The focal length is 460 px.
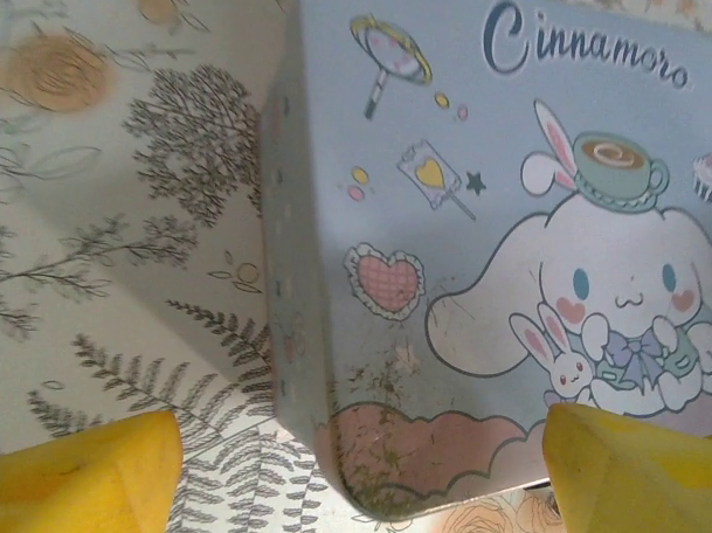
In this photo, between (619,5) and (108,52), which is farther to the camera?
(619,5)

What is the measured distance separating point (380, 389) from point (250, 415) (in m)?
0.076

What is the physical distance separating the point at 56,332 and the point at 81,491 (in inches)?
3.64

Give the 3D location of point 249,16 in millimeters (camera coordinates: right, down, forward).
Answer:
(-42, -98, 176)

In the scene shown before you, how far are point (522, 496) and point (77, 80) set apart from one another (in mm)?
232

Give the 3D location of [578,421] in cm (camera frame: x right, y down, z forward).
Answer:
(4.0, 2.8, 8.2)

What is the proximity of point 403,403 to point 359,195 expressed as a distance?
46 mm

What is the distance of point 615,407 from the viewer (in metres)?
0.118

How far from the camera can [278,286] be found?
0.144 metres

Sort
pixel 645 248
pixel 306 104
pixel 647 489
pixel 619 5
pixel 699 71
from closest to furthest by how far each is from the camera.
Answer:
pixel 647 489, pixel 306 104, pixel 645 248, pixel 699 71, pixel 619 5

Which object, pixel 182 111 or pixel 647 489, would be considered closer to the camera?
pixel 647 489

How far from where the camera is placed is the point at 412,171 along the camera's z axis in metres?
0.106

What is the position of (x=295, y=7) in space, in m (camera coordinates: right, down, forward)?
(-0.014, -0.061, 0.106)

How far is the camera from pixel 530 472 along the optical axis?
0.350 ft

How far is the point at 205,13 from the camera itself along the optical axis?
0.557 ft

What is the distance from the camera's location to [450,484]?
3.94 inches

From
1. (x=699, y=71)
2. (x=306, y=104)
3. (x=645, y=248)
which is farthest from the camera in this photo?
(x=699, y=71)

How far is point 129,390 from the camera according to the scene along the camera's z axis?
0.143m

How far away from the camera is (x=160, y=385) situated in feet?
0.482

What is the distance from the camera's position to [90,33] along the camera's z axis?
154mm

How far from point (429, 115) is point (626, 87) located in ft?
0.240

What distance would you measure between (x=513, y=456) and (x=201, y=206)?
0.124 meters
